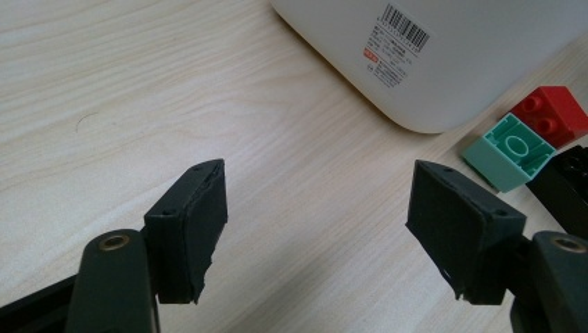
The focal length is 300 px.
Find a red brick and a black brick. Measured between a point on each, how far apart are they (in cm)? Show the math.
Red brick: at (548, 114), depth ≈ 17.0 cm
Black brick: at (572, 185), depth ≈ 15.8 cm
Offset across the image ≈ 4.0 cm
Depth offset = 17.0 − 15.8 = 1.2 cm
Distance = √(offset across the image² + depth offset²) = √(4.0² + 1.2²) = 4.2 cm
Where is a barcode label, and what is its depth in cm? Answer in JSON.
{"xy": [398, 42], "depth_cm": 13.9}
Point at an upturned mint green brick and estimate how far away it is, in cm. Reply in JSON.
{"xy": [508, 147], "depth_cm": 16.1}
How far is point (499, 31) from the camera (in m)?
0.114
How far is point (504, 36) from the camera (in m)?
0.116
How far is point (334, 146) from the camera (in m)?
0.171
